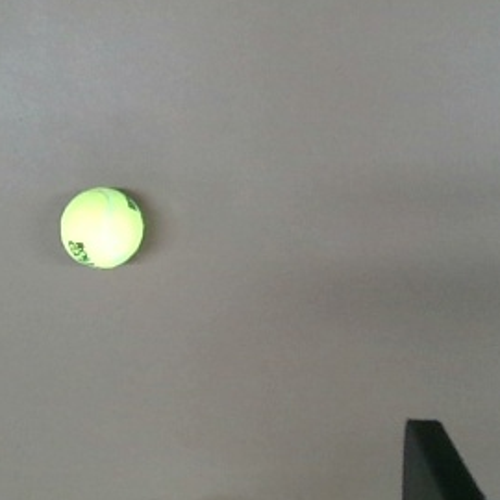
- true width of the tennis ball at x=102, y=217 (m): 0.066
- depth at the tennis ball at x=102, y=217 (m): 0.581
